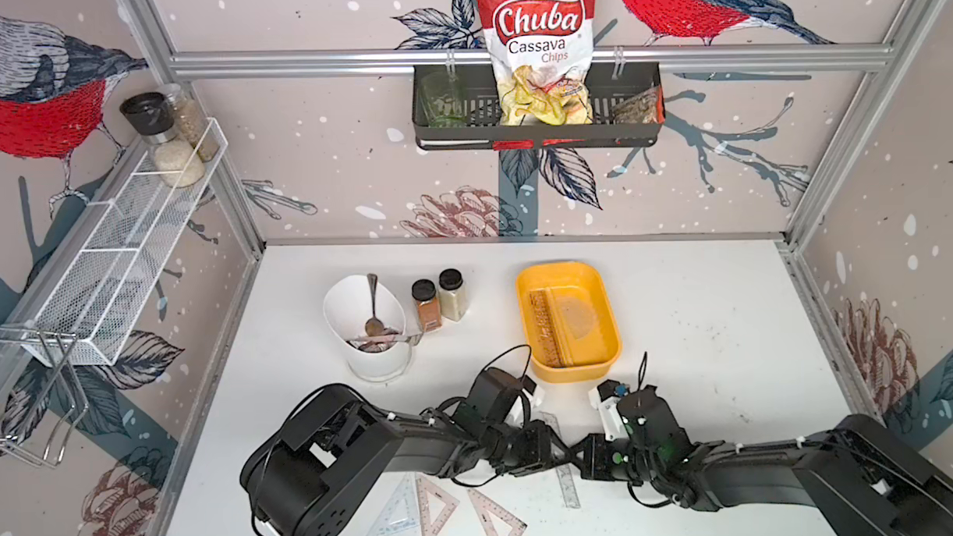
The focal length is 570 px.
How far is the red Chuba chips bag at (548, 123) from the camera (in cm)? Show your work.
Endpoints: (504, 127), (593, 119)
Physical span ~ 14.3 cm
Span in the image = sqrt((593 - 504)**2 + (127 - 119)**2) = 89 px
Depth = focal length * physical span / span in the image = 570 * 14.3 / 89 = 91.6 cm
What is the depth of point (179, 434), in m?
0.995
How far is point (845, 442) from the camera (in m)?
0.526
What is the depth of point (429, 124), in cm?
92.0
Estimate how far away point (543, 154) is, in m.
1.137
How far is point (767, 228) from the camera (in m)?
1.260
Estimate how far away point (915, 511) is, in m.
0.466
